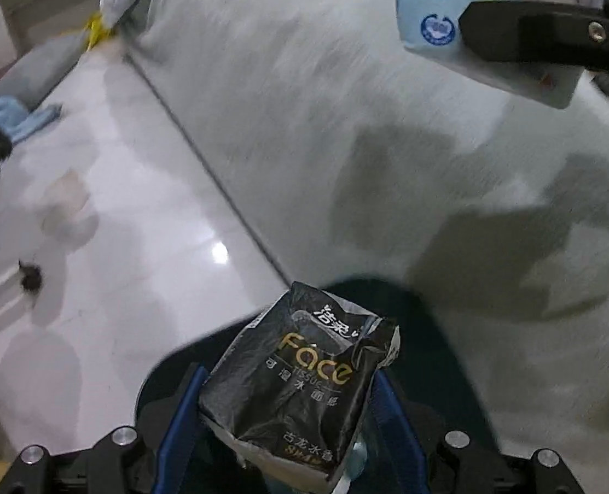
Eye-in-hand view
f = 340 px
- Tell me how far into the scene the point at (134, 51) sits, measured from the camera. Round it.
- Approximately 69 cm.
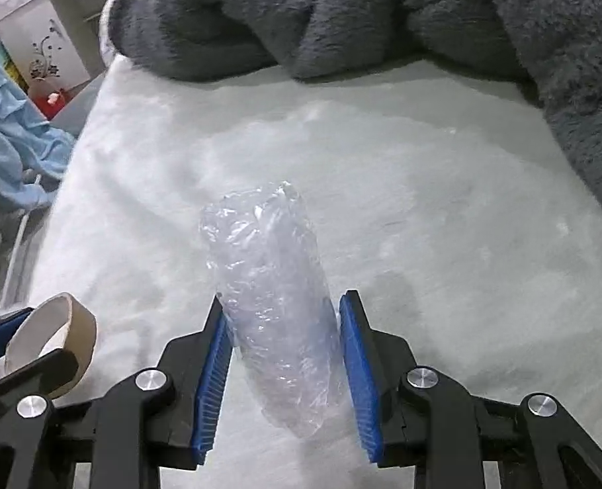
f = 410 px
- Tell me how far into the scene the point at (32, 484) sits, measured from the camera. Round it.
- Approximately 5 cm.
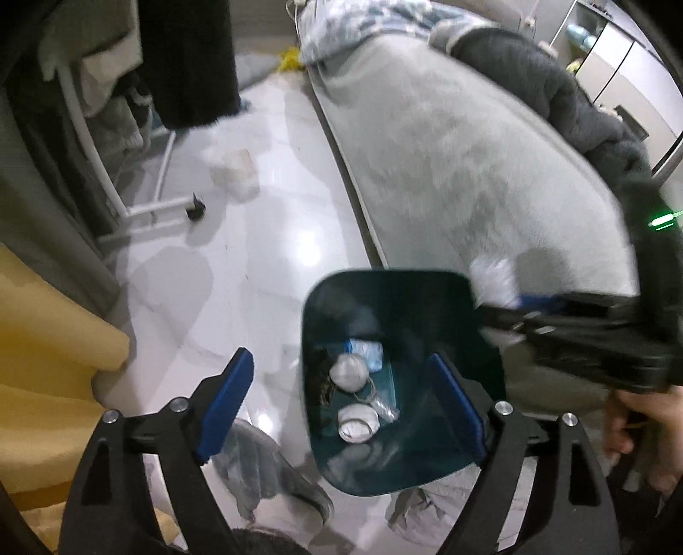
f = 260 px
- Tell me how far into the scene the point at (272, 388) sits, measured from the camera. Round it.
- Approximately 46 cm.
